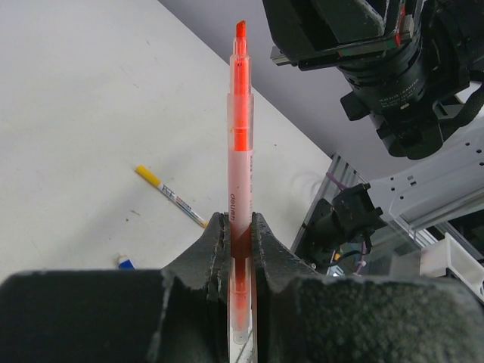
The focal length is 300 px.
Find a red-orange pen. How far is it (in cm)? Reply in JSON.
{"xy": [240, 97], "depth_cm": 10.8}
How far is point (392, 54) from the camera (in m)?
0.186
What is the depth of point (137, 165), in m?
0.462
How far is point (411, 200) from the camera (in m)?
0.453
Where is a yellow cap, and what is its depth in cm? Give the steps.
Location: (141, 170)
Opposite edges: (138, 167), (159, 184)
Apparent span = √((159 − 138)² + (184 − 167)²) = 27 px
Actual span ≈ 4.2 cm
Distance = focal length × actual span ÷ apparent span = 300 × 4.2 ÷ 27 = 46.7 cm
